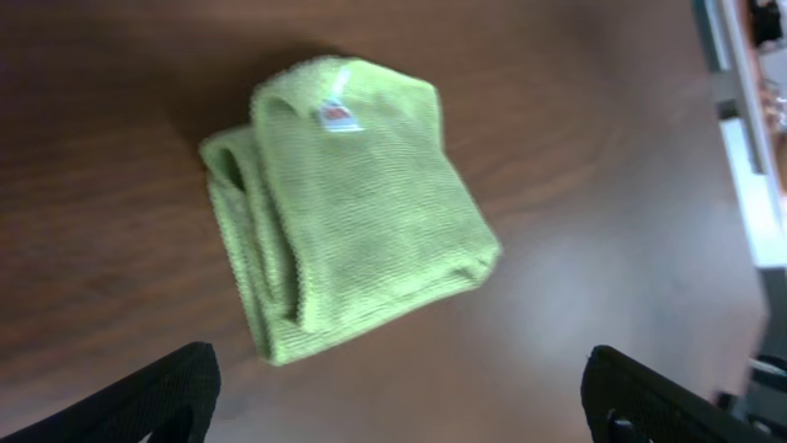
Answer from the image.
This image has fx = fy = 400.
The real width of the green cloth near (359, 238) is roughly 13 centimeters.
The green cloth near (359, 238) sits 18 centimeters from the camera.
